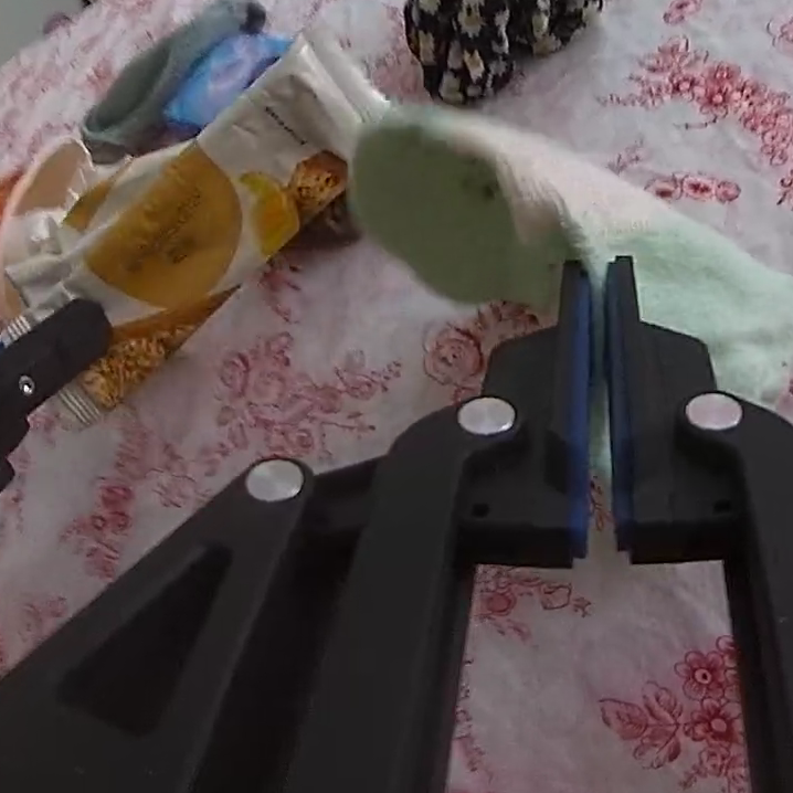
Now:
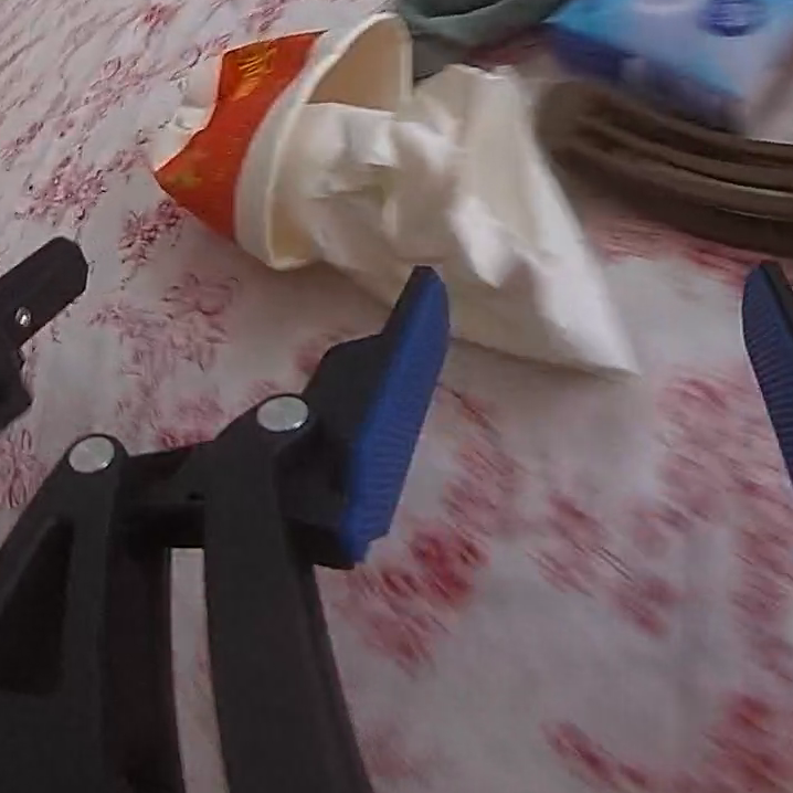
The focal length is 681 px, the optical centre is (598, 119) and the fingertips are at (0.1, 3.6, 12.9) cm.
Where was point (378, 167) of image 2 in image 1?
[37, 246]
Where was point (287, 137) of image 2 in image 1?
[2, 242]
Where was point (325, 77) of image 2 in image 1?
[25, 195]
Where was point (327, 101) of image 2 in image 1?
[29, 210]
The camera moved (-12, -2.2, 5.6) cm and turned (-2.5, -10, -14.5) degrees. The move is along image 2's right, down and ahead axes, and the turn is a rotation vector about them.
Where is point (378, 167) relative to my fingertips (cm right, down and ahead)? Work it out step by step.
Match in image 1: (37, 246)
Lens distortion: too large to triangulate
Depth by eye ~ 16.0 cm
Right of the camera ~ -5.4 cm
Down from the camera ~ 1.2 cm
From the fingertips = (right, down, depth) - fingertips = (-5.4, 1.2, 16.0) - (0.1, 3.6, 12.9) = (-5.5, -2.4, 3.1) cm
Would the fingertips close on that exact spot? no
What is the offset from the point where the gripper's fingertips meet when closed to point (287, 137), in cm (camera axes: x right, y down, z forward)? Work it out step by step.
Match in image 1: (2, 242)
Lens distortion: too large to triangulate
Depth by eye ~ 17.3 cm
Right of the camera ~ -8.5 cm
Down from the camera ~ 0.5 cm
From the fingertips = (right, down, depth) - fingertips = (-8.5, 0.5, 17.3) - (0.1, 3.6, 12.9) = (-8.6, -3.1, 4.4) cm
Would the fingertips close on that exact spot? no
